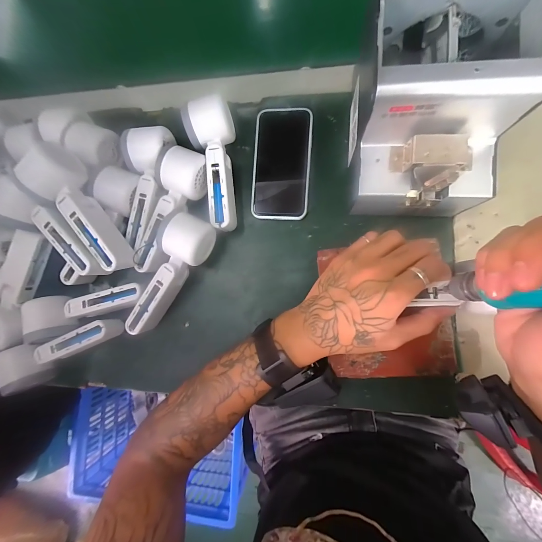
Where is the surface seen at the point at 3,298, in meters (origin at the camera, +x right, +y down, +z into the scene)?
(-0.354, 0.037, 0.355)

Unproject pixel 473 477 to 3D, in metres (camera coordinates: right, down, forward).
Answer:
(0.712, 0.726, 0.942)

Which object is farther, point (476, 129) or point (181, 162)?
point (181, 162)

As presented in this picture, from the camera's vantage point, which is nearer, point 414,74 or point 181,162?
point 414,74

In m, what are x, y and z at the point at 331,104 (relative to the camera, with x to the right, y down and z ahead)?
(0.082, -0.225, 0.362)

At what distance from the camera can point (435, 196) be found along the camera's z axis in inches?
10.51

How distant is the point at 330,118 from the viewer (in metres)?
0.36

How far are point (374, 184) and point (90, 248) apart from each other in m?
0.32

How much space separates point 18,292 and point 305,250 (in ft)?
1.24

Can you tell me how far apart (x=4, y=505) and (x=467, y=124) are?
158.5cm

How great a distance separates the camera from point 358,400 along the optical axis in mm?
333

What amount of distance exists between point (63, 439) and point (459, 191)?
3.249ft

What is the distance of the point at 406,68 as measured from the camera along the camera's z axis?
0.20 m

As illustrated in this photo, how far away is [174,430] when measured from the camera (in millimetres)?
281

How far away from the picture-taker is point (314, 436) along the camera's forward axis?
437 millimetres

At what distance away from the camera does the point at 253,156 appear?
14.39 inches

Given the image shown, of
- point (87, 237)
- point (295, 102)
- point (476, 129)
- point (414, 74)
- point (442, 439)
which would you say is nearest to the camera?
point (414, 74)

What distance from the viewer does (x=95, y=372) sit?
1.299 feet

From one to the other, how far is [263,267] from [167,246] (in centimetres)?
12.5

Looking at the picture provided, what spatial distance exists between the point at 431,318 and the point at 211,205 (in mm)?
271

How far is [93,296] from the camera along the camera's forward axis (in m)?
0.35

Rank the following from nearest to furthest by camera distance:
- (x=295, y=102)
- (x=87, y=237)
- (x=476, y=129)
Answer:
(x=476, y=129) < (x=87, y=237) < (x=295, y=102)

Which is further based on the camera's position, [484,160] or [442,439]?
[442,439]
